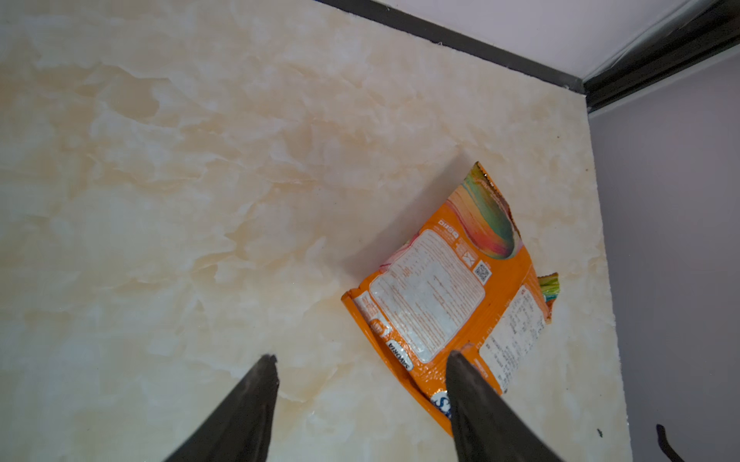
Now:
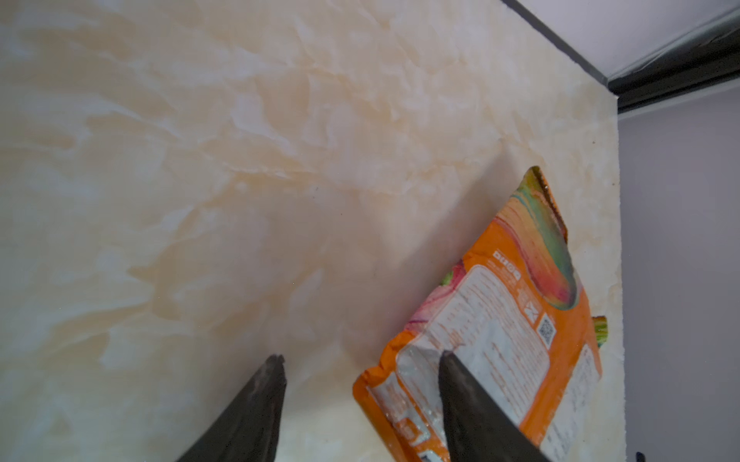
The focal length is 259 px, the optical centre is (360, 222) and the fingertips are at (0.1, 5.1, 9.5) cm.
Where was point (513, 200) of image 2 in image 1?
[459, 186]
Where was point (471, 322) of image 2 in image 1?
[418, 262]
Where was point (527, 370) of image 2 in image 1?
[463, 295]
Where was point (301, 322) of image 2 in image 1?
[313, 266]
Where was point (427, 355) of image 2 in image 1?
[389, 282]
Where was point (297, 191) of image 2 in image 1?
[307, 191]
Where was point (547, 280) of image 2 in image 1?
[482, 238]
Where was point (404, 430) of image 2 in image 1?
[375, 326]
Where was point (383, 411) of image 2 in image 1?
[361, 313]
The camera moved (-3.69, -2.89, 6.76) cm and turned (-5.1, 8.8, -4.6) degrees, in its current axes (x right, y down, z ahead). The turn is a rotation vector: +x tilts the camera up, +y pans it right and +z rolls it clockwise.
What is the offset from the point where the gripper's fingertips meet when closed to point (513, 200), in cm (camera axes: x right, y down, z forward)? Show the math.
In image 1: (459, 186)
Lens distortion: small
Without the rotation = (459, 186) rotated by (5.1, -8.8, 4.6) degrees = (420, 171)
Parallax in x = 420 − 513 = -93 px
Pixels from centre = 420 − 360 = 60 px
Depth = (focal length × move right − pixels from centre × move ahead) / parallax = (259 × (-3.69) − 60 × 6.76) / (-93) = (-955.71 − 405.6) / (-93) = -1361.31 / (-93) = 14.6 cm
Right of the camera = (x − centre x) × depth / focal length = (513 − 360) × 14.6 / 259 = 8.6 cm
Down from the camera = (y − centre y) × depth / focal length = (200 − 222) × 14.6 / 259 = -1.2 cm
From the fingertips = (right, down, depth) − fingertips = (8.6, -1.2, 14.6) − (0.1, 5.1, 9.5) = (8.5, -6.3, 5.1) cm
Is that point where the fingertips would close? no
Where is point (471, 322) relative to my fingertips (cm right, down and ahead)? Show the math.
In image 1: (418, 262)
Lens distortion: small
Without the rotation = (418, 262) rotated by (5.1, -8.8, 4.6) degrees = (375, 241)
Parallax in x = 375 − 471 = -96 px
Pixels from centre = 375 − 360 = 15 px
Depth = (focal length × move right − pixels from centre × move ahead) / parallax = (259 × (-3.69) − 15 × 6.76) / (-96) = (-955.71 − 101.4) / (-96) = -1057.11 / (-96) = 11.0 cm
Right of the camera ≈ 4.7 cm
Down from the camera ≈ 4.0 cm
From the fingertips = (right, down, depth) − fingertips = (4.7, 4.0, 11.0) − (0.1, 5.1, 9.5) = (4.6, -1.1, 1.5) cm
Is that point where the fingertips would close? no
